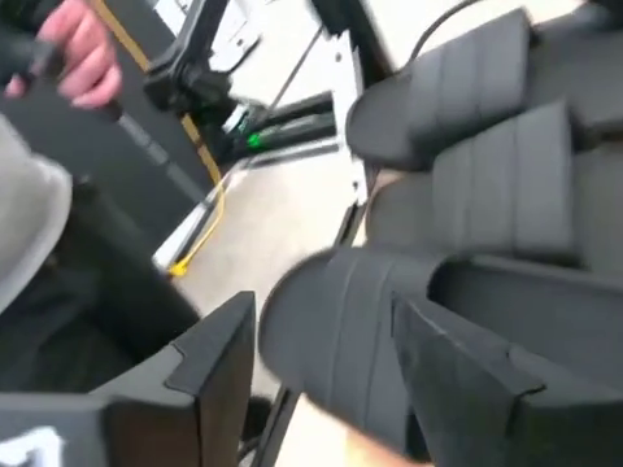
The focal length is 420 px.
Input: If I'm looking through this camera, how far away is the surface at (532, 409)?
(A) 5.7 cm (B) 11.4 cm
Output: A
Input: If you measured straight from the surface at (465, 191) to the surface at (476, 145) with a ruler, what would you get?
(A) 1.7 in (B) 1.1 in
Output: B
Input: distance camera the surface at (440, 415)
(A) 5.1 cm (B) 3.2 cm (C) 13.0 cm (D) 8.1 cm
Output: D
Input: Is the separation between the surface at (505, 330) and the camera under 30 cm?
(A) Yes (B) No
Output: A
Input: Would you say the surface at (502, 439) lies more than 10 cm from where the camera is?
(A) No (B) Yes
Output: A
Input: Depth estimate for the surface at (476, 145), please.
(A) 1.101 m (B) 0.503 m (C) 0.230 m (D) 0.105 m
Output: C
